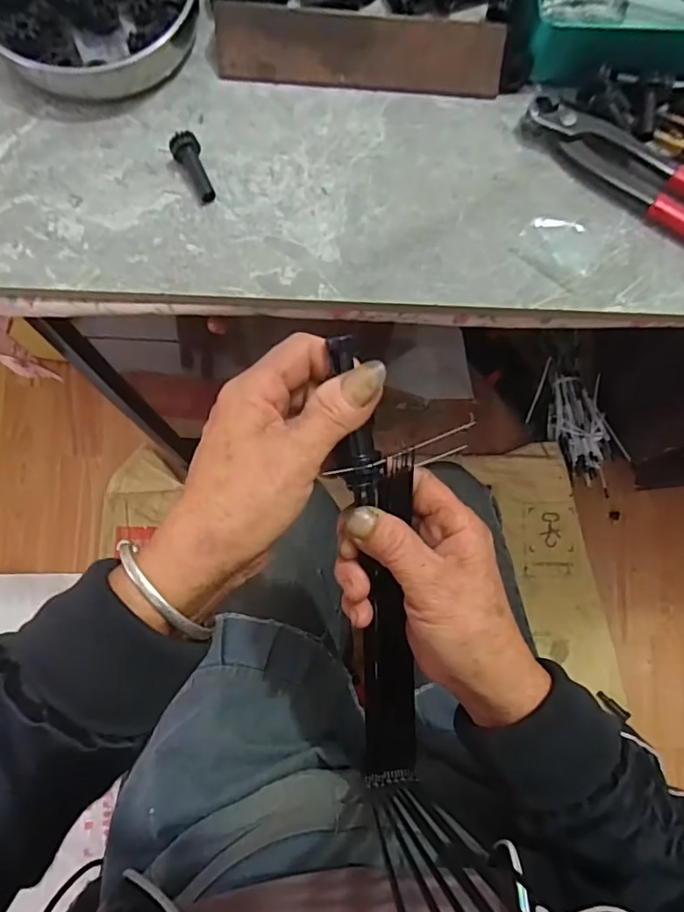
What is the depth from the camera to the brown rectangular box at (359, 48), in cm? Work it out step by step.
Opposite edges: (214, 38), (503, 62)
True size parallel to the image plane ≈ 18.3 cm
Size in the image = √((503 - 214)² + (62 - 38)²) = 290 px
Focal length ≈ 540 px
Distance from the camera = focal length × true size / size in the image = 540 × 18.3 / 290 = 34.1 cm
